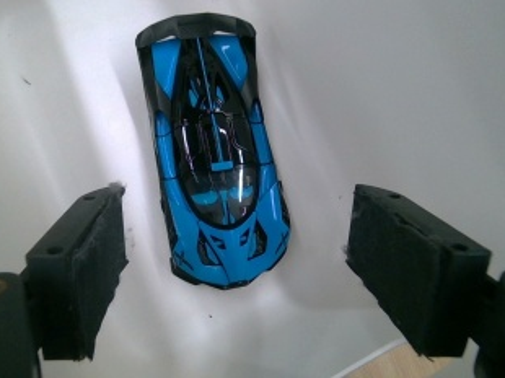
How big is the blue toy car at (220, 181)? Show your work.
Physical size ≈ 15.2 cm
Opposite edges: (193, 15), (237, 285)
Apparent size = √((237 - 193)² + (285 - 15)²) = 274 px
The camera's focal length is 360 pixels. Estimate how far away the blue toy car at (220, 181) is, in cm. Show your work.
Distance from the camera = focal length · physical size / apparent size = 360 · 15.2 / 274 = 20.0 cm
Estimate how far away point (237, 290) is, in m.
0.214
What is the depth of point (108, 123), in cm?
22.3
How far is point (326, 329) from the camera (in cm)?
21.6
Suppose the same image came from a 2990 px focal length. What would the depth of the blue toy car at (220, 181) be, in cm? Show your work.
Distance from the camera = focal length · physical size / apparent size = 2990 · 15.2 / 274 = 165.9 cm
